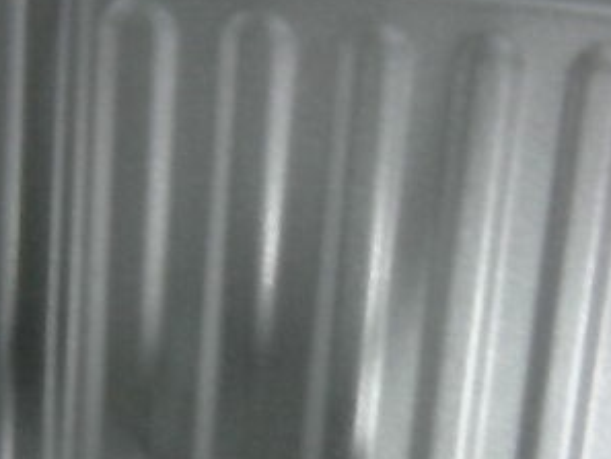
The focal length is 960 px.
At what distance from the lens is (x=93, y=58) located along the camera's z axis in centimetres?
16.6

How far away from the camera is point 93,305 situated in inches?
6.70

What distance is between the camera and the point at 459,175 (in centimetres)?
17.1

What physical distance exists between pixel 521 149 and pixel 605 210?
0.76 inches

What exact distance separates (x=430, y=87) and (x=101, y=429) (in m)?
0.085

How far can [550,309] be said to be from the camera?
17.4cm

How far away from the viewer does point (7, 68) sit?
16.1 cm

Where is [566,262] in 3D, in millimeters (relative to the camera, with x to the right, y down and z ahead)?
(47, 6, 173)

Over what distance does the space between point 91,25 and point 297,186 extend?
0.145ft

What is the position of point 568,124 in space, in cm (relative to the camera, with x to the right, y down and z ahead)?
(4.6, -1.8, 17.1)

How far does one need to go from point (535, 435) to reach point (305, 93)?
7.6cm

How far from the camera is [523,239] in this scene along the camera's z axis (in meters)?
0.172

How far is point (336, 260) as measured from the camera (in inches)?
6.75

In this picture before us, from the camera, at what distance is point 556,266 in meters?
0.173

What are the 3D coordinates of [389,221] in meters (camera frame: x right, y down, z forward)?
(0.015, -0.001, 0.171)

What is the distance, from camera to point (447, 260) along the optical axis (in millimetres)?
172

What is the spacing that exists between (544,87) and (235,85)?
0.177 feet

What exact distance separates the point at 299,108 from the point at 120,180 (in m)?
0.034
